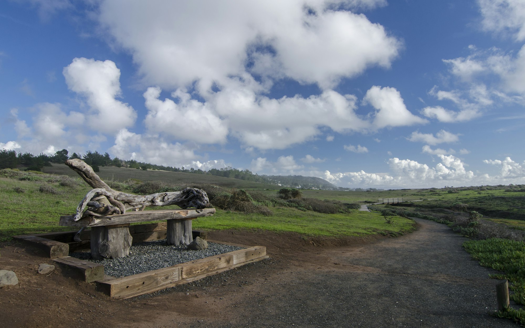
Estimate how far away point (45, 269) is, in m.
5.086
